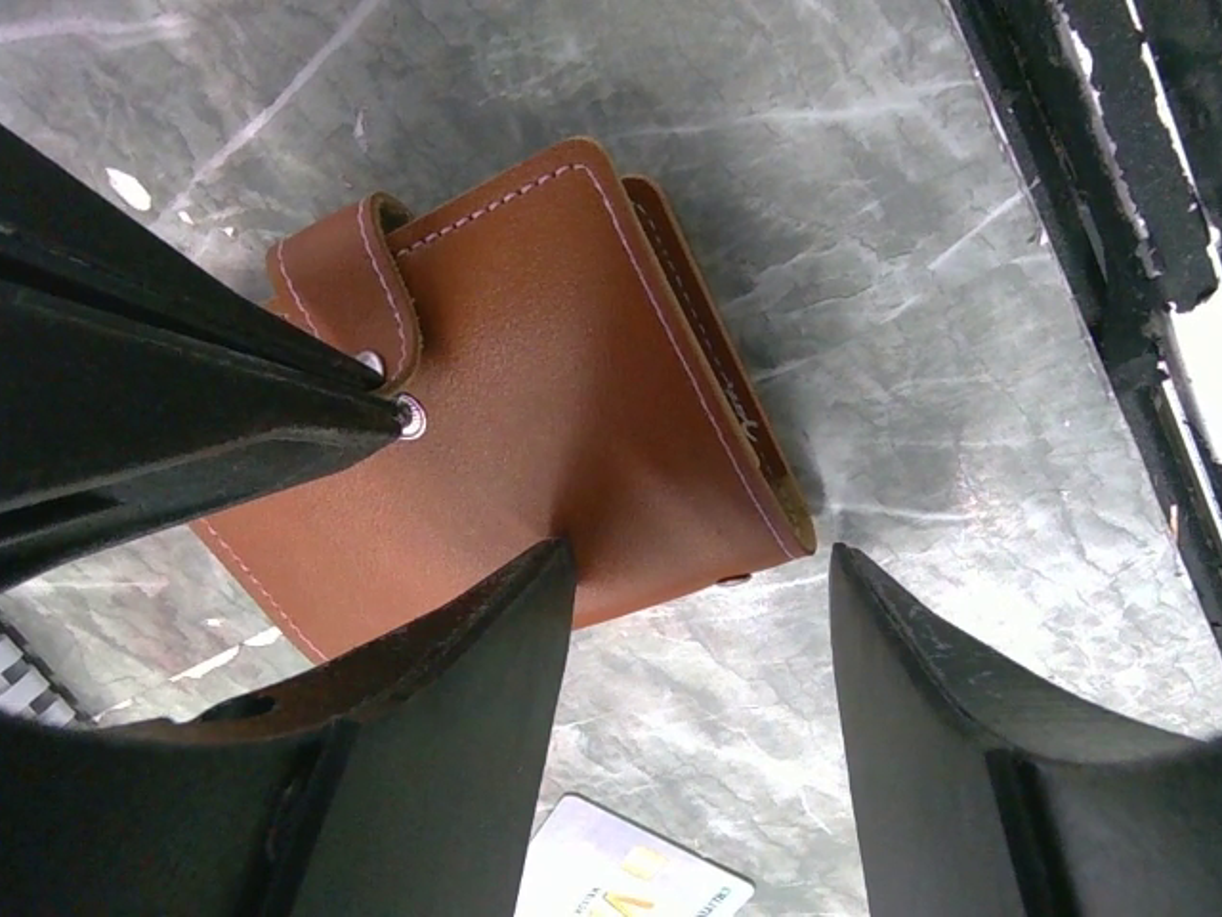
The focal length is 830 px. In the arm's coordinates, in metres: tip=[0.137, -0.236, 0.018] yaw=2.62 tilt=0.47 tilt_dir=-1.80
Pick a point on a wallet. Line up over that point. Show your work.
Wallet: at (518, 304)
Going straight down, the gripper lands at: (699, 560)
Gap right in the picture: about -0.027 m
Gap up in the picture: about 0.048 m
Picture right, in the arm's axes = (cos(yaw), sin(yaw)) = (cos(2.62), sin(2.62)) = (-0.867, 0.498)
Picture up, in the arm's axes = (-sin(yaw), cos(yaw)) = (-0.498, -0.867)
Move = gap right * picture right + gap up * picture up = -0.027 * (-0.867, 0.498) + 0.048 * (-0.498, -0.867) = (0.000, -0.055) m
Goal = tip + move = (0.137, -0.236) + (0.000, -0.055) = (0.137, -0.291) m
Distance to move = sqrt(0.000^2 + (-0.055)^2) = 0.055 m
Already lined up (within 0.02 m)? 0.055 >= 0.02, so no
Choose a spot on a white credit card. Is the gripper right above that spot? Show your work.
White credit card: at (602, 870)
Going straight down, the gripper lands at: (699, 560)
Gap right in the picture: about -0.029 m
Gap up in the picture: about -0.103 m
Picture right, in the arm's axes = (cos(yaw), sin(yaw)) = (cos(2.62), sin(2.62)) = (-0.867, 0.498)
Picture up, in the arm's axes = (-sin(yaw), cos(yaw)) = (-0.498, -0.867)
Move = gap right * picture right + gap up * picture up = -0.029 * (-0.867, 0.498) + (-0.103) * (-0.498, -0.867) = (0.076, 0.075) m
Goal = tip + move = (0.137, -0.236) + (0.076, 0.075) = (0.213, -0.161) m
Distance to move = sqrt(0.076^2 + 0.075^2) = 0.107 m
Lined up (within 0.02 m)? 0.107 >= 0.02, so no
